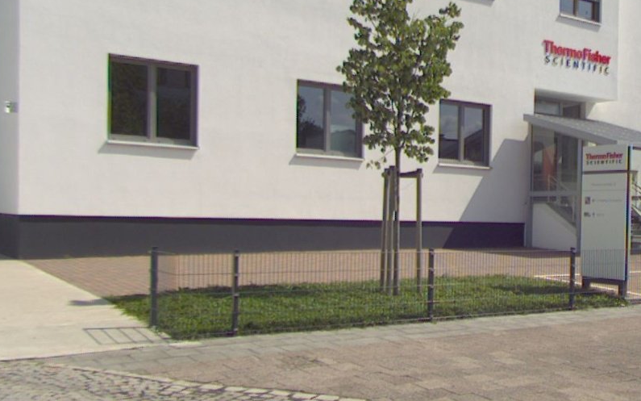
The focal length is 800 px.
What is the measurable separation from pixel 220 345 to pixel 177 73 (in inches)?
606

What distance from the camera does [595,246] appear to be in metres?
12.6

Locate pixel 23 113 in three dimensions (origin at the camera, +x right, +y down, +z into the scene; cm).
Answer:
(-564, -162, 1726)

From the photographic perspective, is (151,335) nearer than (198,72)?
Yes

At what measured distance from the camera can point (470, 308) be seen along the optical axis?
10.3 m

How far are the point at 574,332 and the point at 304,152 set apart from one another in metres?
11.9

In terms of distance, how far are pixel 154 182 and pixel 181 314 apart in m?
9.13

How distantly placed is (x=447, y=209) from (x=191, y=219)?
702 centimetres

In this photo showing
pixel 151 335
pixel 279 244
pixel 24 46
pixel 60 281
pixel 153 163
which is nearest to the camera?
pixel 151 335

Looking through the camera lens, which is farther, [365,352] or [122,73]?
[122,73]

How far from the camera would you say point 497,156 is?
897 inches

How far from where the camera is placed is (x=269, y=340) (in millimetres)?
8477

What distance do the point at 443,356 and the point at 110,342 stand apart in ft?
10.8

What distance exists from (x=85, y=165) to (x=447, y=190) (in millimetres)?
9187

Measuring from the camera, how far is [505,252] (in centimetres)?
2043

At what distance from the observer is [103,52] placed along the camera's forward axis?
17935mm

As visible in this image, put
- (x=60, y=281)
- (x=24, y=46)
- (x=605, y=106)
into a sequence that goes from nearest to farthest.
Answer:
(x=60, y=281) → (x=24, y=46) → (x=605, y=106)

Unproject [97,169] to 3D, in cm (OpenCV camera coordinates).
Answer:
(-447, -59, 1785)

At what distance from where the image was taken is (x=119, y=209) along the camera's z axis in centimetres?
1805

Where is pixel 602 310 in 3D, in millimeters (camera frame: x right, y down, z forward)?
(4015, 1506, 10900)

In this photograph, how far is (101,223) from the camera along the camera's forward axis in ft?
58.6

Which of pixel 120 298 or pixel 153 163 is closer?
pixel 120 298

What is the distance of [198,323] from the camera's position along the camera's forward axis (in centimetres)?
914
